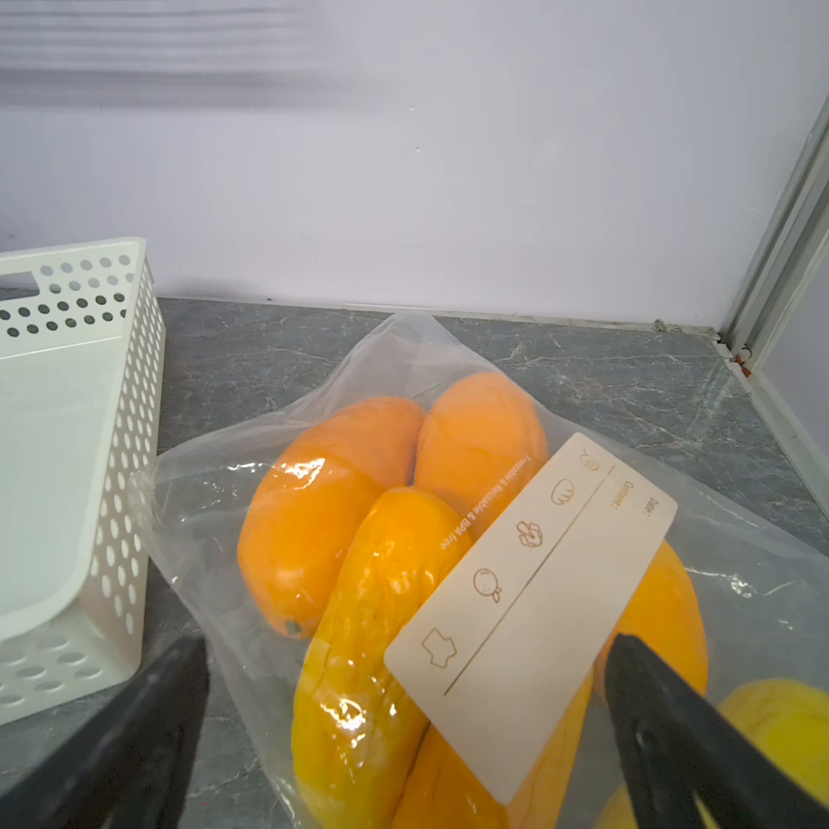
from the fingertips, is the bag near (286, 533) under 5 cm away
True or false? -> False
If the end effector should aim straight at the yellow mango near (360, 723), what in-plane move is needed? -> Left by 1.5 cm, down by 7.6 cm
how far away is the yellow mango near (360, 723) from the camera in this shot -> ~16.0 cm
